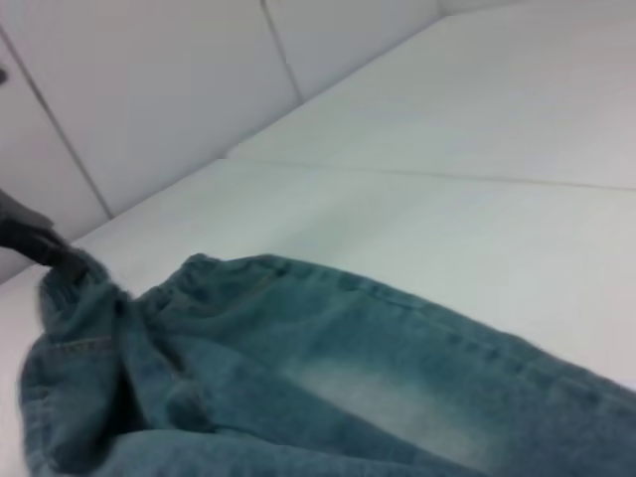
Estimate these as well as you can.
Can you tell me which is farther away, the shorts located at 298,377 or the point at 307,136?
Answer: point at 307,136
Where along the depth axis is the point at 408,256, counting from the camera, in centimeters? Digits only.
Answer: 48.5
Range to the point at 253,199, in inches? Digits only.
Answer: 29.2
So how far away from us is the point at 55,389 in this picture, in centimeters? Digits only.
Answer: 41.6
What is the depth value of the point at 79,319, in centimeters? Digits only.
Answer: 45.9
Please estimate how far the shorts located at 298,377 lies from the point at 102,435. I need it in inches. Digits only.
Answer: 5.2
